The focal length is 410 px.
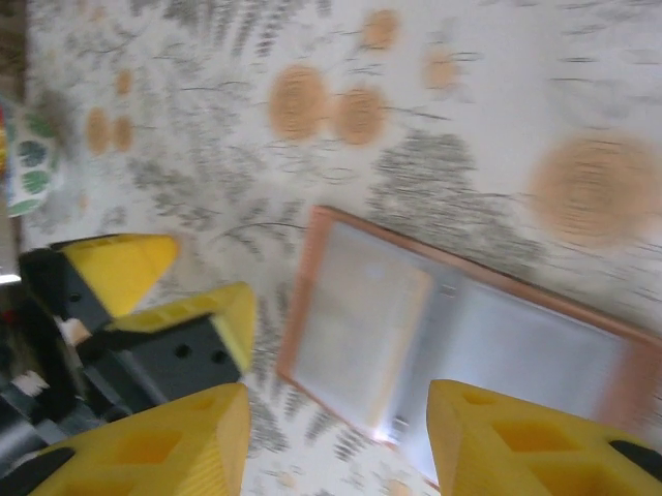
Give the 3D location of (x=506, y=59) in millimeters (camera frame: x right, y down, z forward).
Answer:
(69, -75, 159)

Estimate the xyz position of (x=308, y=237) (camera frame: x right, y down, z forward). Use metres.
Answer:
(-0.014, -0.006, 0.222)

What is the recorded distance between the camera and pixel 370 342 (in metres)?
0.206

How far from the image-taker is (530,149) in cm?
15.7

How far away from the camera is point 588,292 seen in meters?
0.151

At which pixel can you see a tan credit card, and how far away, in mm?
(367,331), 207 mm

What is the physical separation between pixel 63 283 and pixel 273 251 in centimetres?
12.3

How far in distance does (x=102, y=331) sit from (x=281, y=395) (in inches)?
4.79

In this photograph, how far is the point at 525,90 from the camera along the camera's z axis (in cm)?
15.6

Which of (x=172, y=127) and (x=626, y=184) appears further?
(x=172, y=127)

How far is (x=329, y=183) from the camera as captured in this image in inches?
8.33

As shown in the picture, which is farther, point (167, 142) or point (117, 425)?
point (167, 142)

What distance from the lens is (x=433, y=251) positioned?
0.183 metres

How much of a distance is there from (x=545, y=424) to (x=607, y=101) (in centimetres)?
12.6

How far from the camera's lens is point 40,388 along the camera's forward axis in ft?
0.497

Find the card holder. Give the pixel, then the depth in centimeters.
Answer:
[538, 342], 16.2 centimeters

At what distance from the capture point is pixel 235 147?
0.248 metres

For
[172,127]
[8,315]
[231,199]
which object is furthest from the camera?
[172,127]

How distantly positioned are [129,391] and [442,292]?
13.3cm
